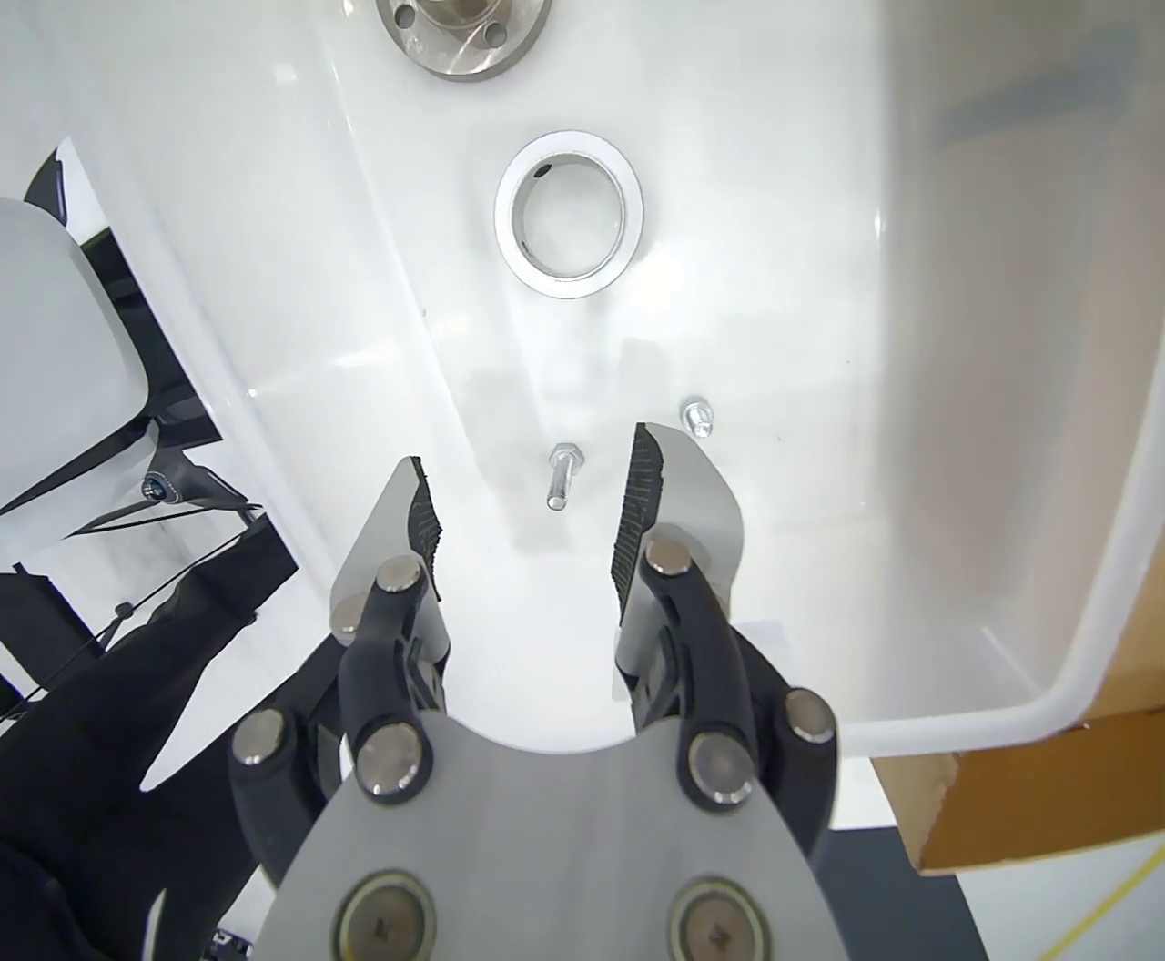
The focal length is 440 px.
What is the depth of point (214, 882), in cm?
51.7
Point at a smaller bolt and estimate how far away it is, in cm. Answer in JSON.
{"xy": [696, 417], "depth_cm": 17.1}
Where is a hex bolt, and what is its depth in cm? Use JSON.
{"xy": [559, 475], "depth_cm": 18.7}
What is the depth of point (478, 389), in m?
0.19
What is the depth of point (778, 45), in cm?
11.7
